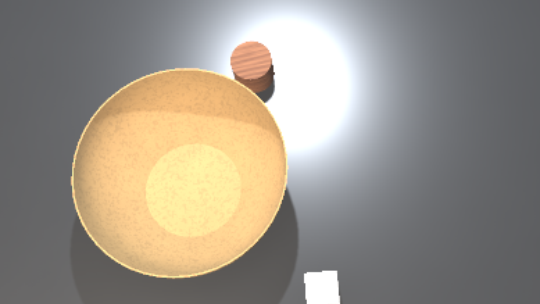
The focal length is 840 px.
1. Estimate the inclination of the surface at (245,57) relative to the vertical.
90 degrees
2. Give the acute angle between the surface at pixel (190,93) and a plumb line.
31 degrees
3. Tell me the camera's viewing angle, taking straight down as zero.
18 degrees
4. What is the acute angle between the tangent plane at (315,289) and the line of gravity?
90 degrees
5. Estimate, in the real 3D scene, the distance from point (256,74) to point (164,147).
4.3 inches
